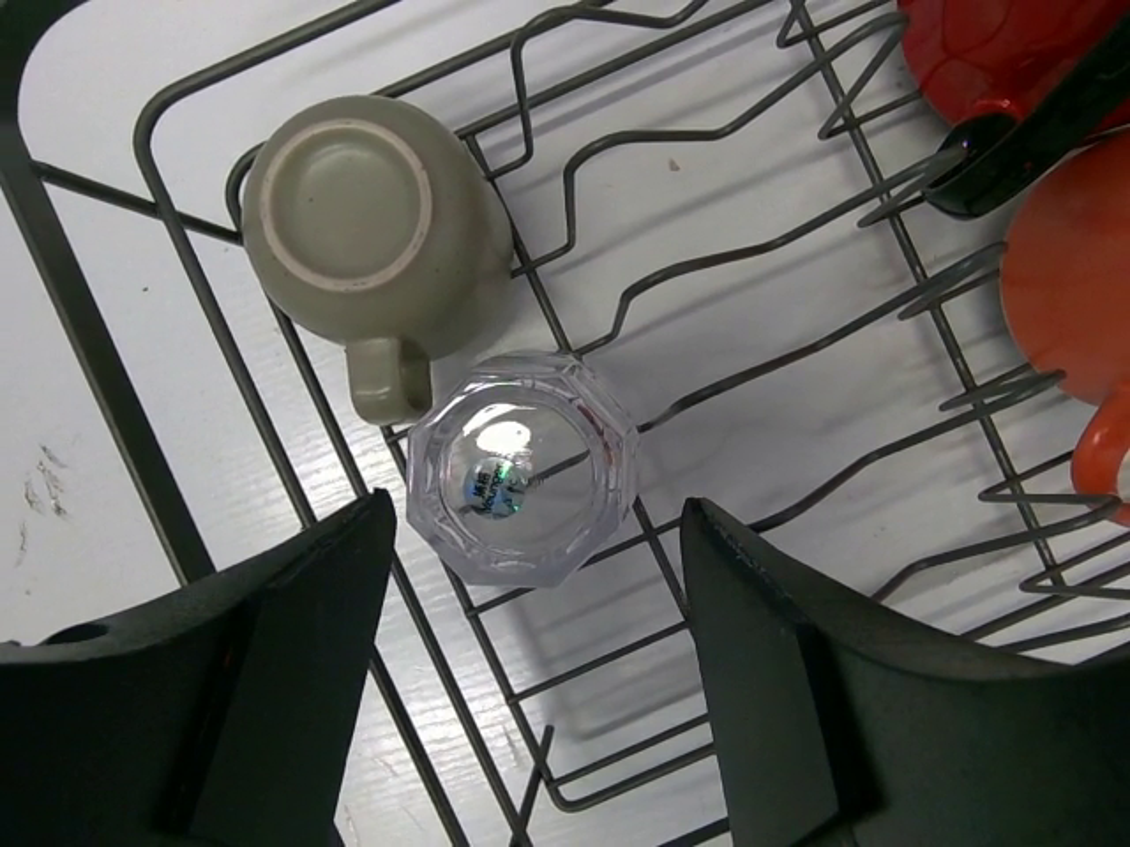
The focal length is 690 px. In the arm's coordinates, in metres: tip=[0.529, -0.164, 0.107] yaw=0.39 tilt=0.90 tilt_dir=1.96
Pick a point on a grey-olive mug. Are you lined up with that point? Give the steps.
Grey-olive mug: pixel (371, 221)
Spot straight below the gripper: (535, 510)
Offset right in the image ≈ -0.039 m
Offset up in the image ≈ 0.065 m
Image right, in the arm's axes = (cos(yaw), sin(yaw)) = (cos(0.39), sin(0.39)) = (0.925, 0.380)
Image up, in the arm's axes = (-sin(yaw), cos(yaw)) = (-0.380, 0.925)
Move = offset right × image right + offset up × image up = -0.039 × (0.925, 0.380) + 0.065 × (-0.380, 0.925) = (-0.061, 0.045) m
Goal = tip + move = (0.529, -0.164) + (-0.061, 0.045) = (0.468, -0.119) m
Length of the move = √((-0.061)² + 0.045²) = 0.076 m
Lined up (within 0.02 m)? 0.076 ≥ 0.02, so no
